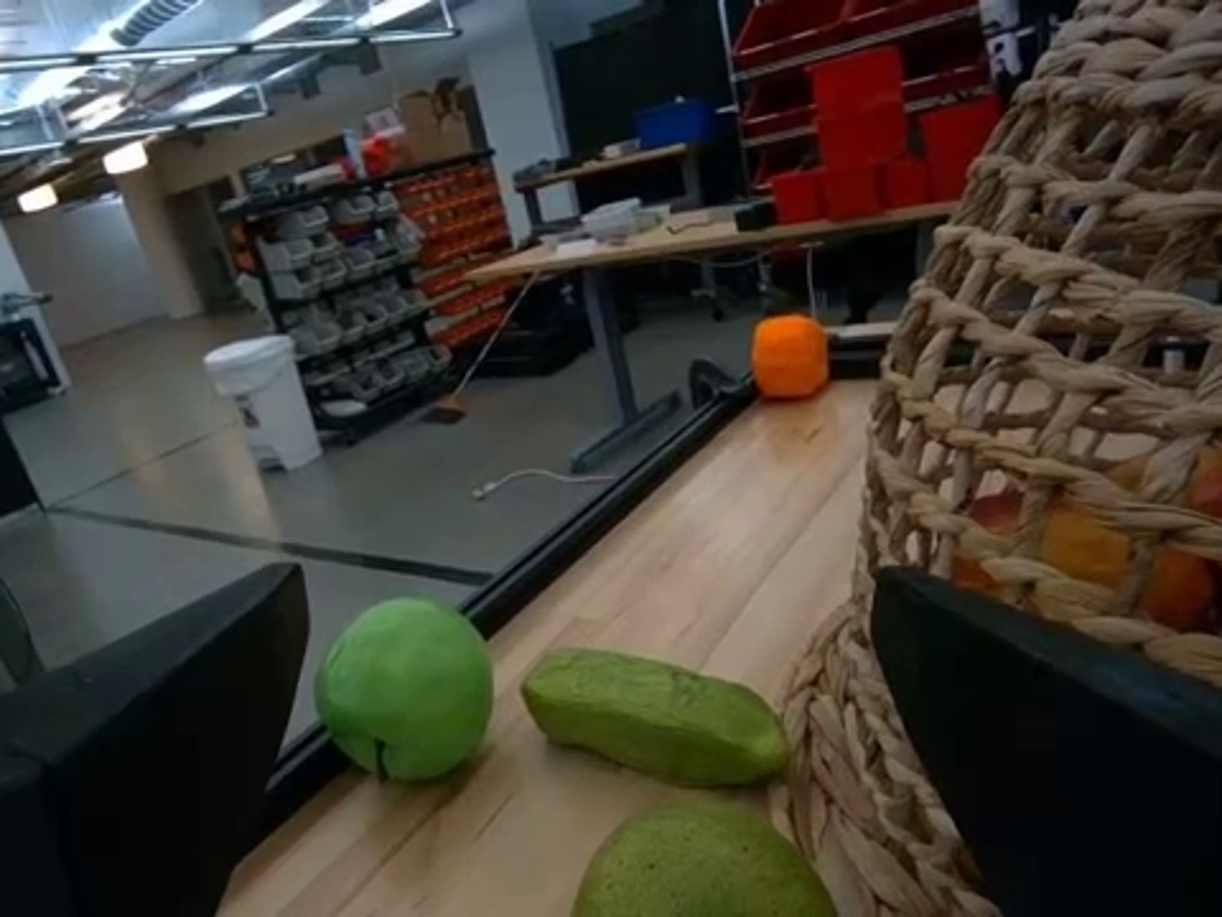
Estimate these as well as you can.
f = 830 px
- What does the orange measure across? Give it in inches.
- Approx. 2.5 inches.
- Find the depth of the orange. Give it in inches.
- Approx. 28.7 inches.
